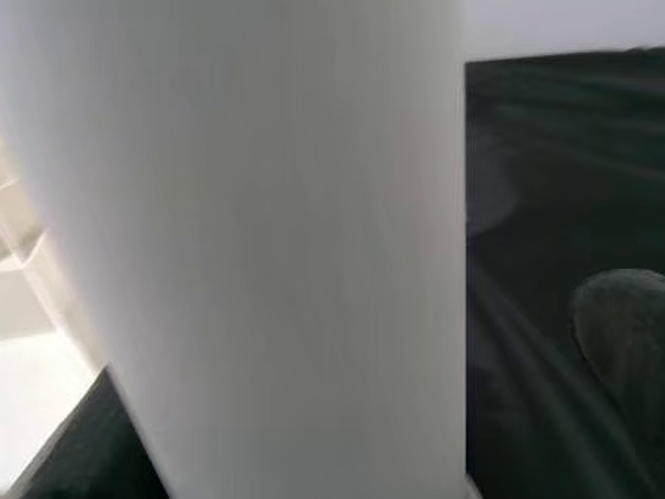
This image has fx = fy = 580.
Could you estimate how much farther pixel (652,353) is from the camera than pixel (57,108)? Approximately 0.022 m.
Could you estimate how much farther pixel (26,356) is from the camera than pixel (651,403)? Approximately 0.204 m.
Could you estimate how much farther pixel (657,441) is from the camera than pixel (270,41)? Approximately 0.022 m.
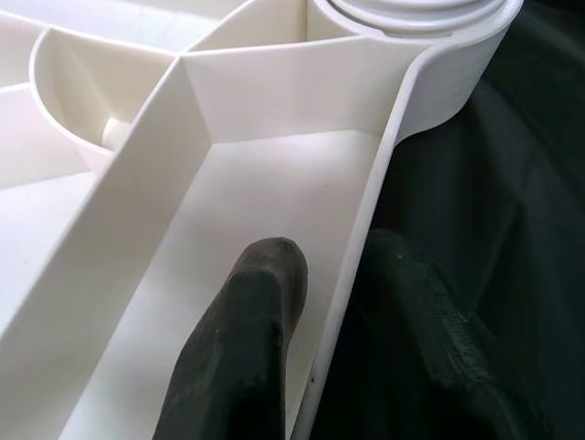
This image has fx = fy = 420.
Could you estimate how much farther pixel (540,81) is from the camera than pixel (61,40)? Approximately 0.026 m.
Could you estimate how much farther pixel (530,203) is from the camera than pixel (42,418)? Approximately 0.036 m.
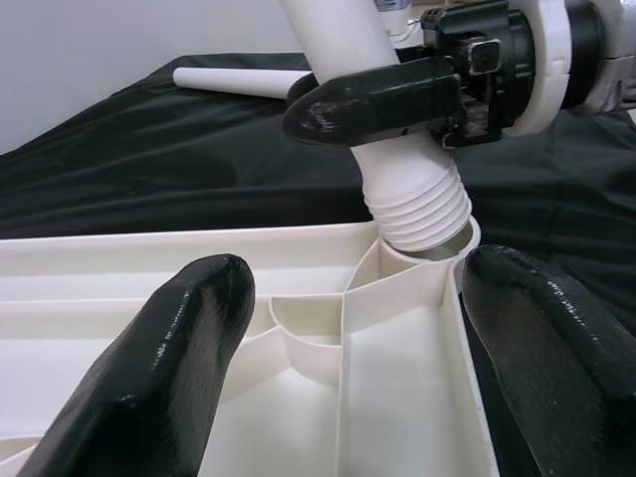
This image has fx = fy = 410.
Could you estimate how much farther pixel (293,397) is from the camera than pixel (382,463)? Approximately 0.027 m.
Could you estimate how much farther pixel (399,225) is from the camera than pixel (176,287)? Approximately 0.118 m.
